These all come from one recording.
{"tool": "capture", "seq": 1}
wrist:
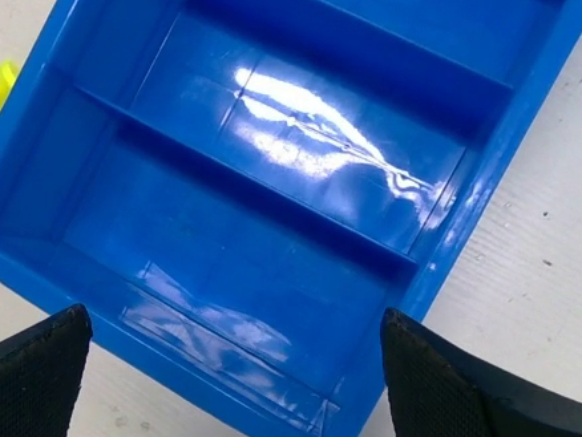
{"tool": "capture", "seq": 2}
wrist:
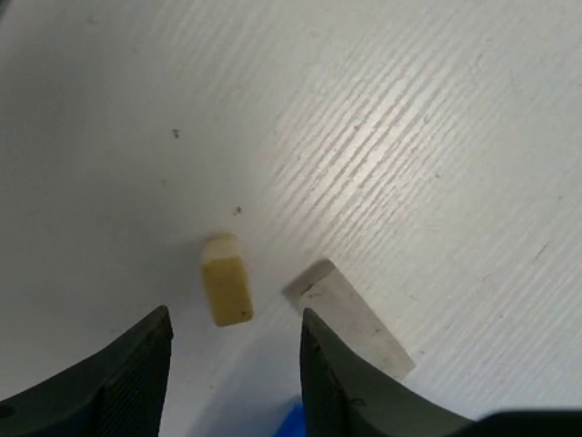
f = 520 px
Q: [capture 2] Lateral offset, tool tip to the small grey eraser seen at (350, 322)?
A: right 4.1 cm
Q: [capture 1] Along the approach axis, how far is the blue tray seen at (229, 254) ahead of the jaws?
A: 10.5 cm
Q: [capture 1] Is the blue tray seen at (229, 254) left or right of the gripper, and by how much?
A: left 0.9 cm
